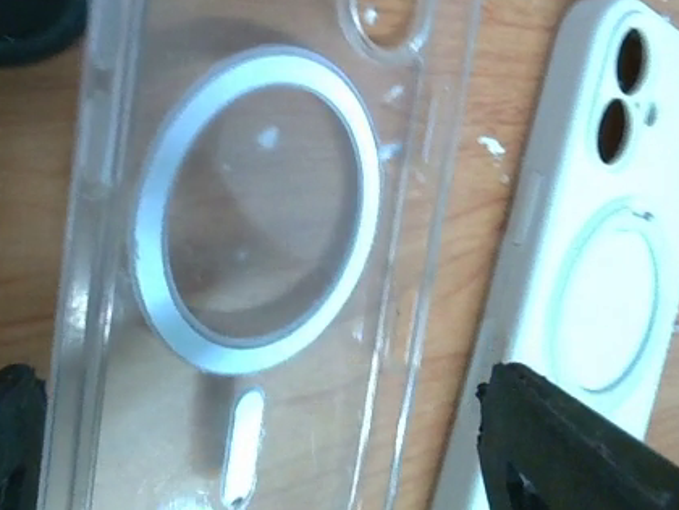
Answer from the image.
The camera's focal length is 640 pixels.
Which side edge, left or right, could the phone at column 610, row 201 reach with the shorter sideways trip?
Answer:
Right.
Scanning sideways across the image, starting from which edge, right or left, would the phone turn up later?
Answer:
Left.
